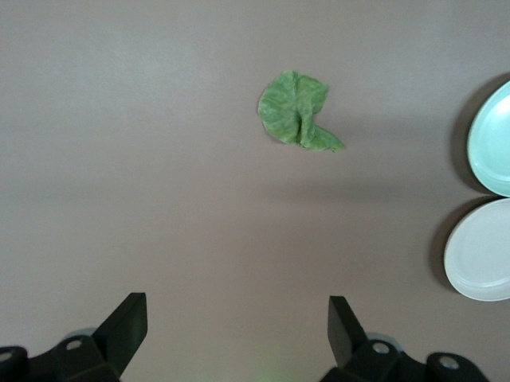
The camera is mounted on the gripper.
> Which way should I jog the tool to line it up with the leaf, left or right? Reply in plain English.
To bring the tool in line with the leaf, nudge it right.
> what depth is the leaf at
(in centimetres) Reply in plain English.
Relative to the camera, the leaf sits at a depth of 46.6 centimetres.
